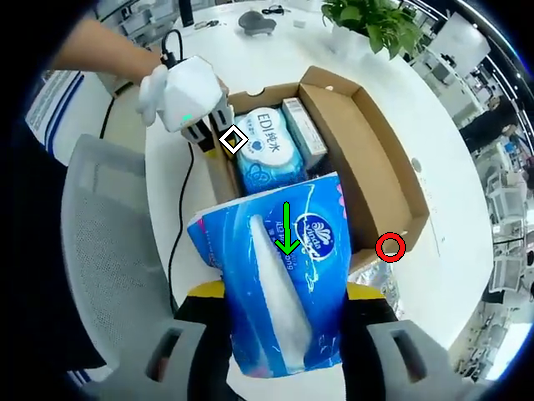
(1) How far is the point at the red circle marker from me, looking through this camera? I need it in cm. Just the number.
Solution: 19.6
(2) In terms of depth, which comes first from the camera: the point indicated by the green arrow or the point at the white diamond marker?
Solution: point indicated by the green arrow
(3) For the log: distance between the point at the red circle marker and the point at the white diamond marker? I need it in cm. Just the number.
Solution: 27.0
